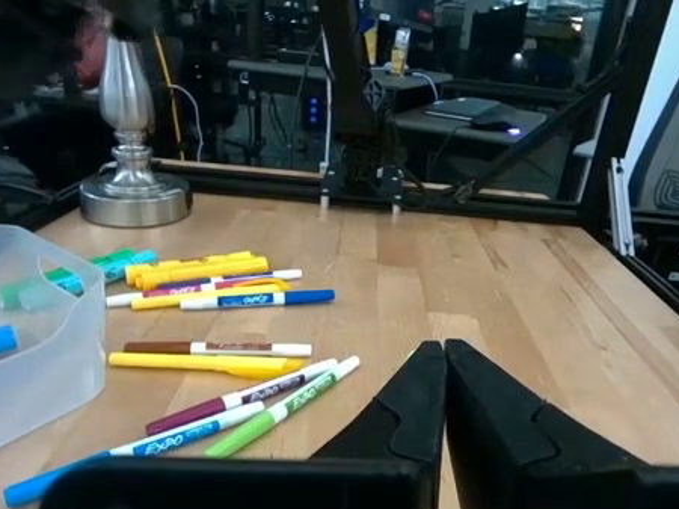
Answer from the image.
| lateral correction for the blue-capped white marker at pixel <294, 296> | left |
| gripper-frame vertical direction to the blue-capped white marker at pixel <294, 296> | down |
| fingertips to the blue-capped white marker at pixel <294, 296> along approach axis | 329 millimeters |
